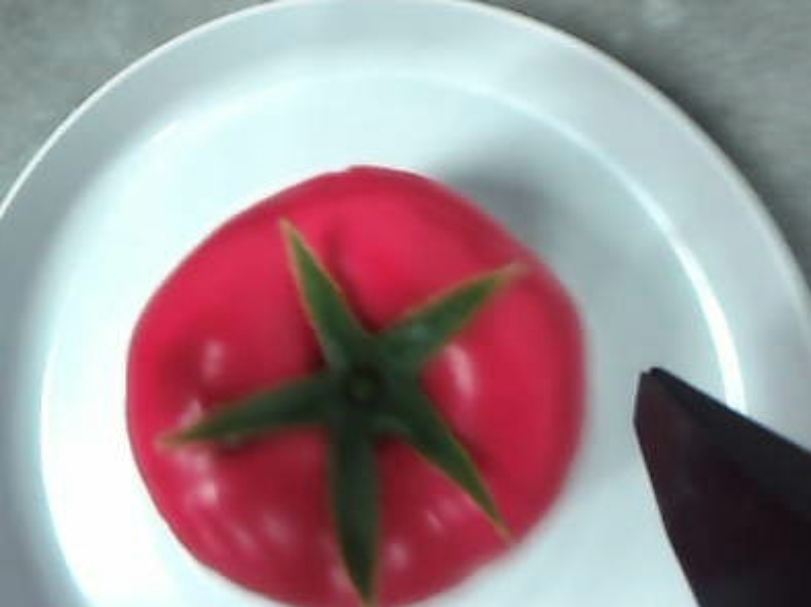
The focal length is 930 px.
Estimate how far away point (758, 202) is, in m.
0.18
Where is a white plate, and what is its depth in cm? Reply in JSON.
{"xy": [464, 93], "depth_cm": 21.0}
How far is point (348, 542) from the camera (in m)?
0.14
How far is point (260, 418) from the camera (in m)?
0.14
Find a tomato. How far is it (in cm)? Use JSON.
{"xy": [225, 336], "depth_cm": 15.3}
